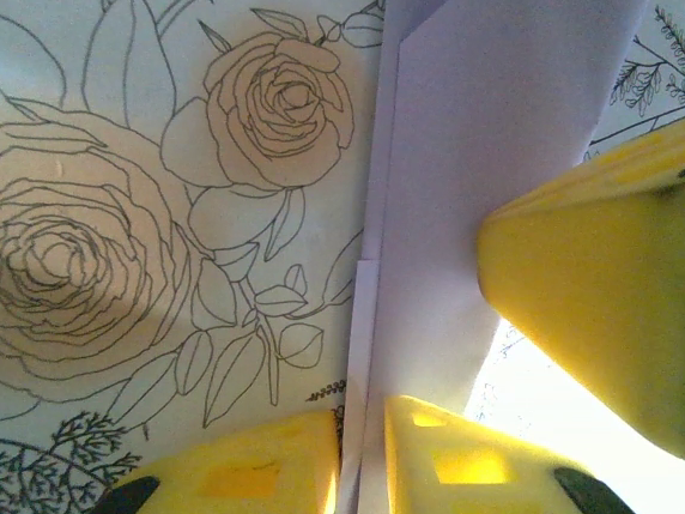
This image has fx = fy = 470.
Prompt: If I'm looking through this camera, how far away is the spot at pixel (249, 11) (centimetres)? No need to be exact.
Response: 7 centimetres

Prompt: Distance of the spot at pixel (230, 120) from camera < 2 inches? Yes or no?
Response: no

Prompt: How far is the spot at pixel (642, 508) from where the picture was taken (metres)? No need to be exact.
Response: 0.15 metres

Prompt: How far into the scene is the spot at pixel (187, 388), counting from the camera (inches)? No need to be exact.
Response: 3 inches

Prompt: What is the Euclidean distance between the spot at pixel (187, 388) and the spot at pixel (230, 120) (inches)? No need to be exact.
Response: 2 inches

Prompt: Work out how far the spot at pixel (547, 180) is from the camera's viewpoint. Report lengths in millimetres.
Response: 106 millimetres

